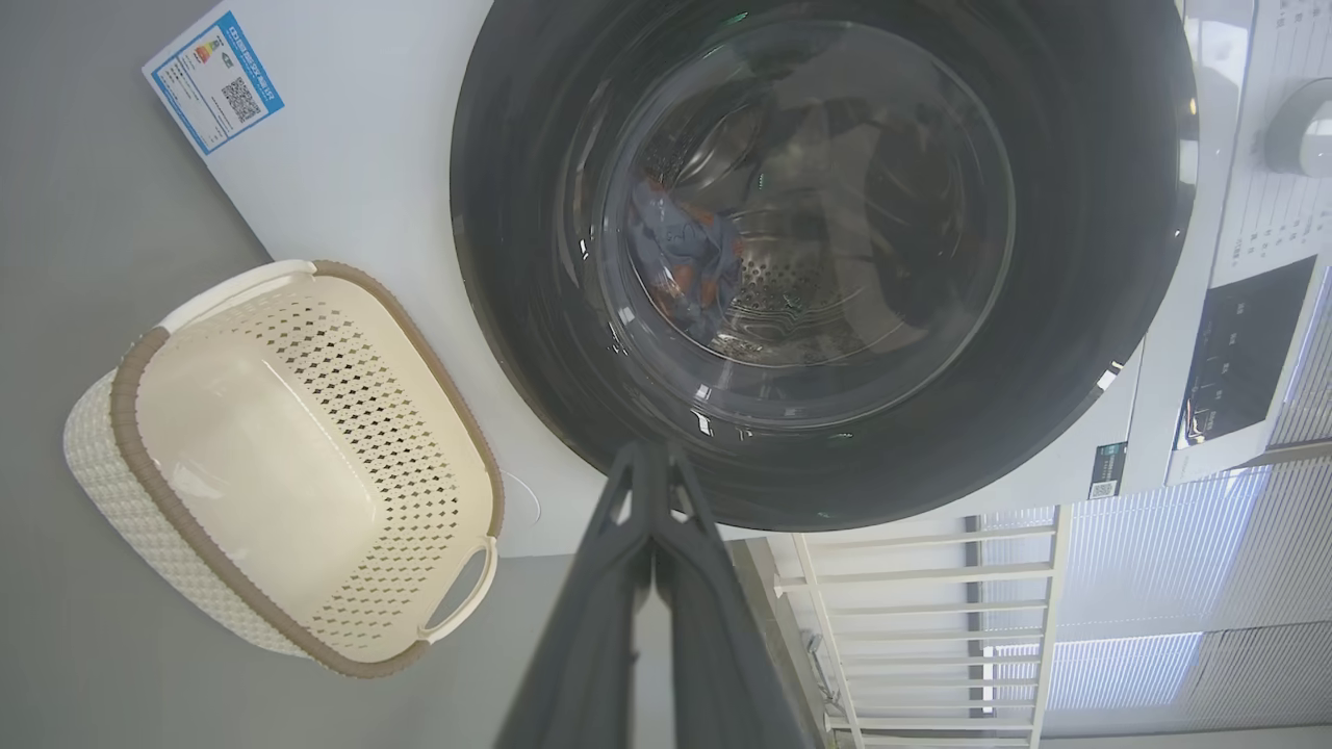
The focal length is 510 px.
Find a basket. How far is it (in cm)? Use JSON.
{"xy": [279, 459], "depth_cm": 44.2}
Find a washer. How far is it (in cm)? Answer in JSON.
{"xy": [886, 381], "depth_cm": 40.2}
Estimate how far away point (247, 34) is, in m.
0.344
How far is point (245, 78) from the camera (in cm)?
36.1
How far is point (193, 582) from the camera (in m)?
0.305
